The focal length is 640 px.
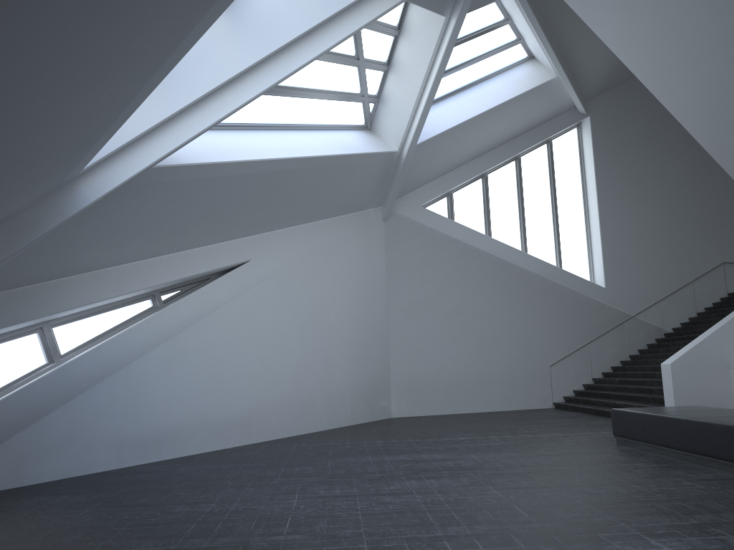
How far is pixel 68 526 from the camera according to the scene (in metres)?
5.93

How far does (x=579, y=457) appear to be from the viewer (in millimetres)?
9055

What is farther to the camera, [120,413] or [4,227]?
[120,413]

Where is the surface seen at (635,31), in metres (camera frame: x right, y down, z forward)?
(5.23, -4.75, 12.38)

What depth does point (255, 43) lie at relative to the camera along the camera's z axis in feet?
31.2

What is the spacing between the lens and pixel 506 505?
6.14 m

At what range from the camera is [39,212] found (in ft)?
26.4

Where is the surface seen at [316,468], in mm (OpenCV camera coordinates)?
(-707, 2711, 8889)

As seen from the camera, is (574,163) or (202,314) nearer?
(202,314)

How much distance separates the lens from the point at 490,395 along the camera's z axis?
18681 millimetres

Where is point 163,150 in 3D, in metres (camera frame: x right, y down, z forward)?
(-2.85, -1.75, 8.87)

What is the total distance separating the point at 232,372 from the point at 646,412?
23.5 feet

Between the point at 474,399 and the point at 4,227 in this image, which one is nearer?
the point at 4,227

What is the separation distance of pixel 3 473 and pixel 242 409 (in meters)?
4.68

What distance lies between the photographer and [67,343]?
9.87 m

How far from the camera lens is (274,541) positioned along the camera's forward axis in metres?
5.15

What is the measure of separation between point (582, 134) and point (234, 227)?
46.6 ft

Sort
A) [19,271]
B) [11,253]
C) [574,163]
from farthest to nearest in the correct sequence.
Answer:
[574,163], [19,271], [11,253]

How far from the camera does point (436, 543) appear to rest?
4.93 meters

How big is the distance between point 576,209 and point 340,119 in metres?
9.94

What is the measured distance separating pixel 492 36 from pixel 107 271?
12.3 metres

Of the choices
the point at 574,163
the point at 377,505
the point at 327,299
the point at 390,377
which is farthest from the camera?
the point at 574,163

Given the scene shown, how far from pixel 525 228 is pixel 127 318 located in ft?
44.3
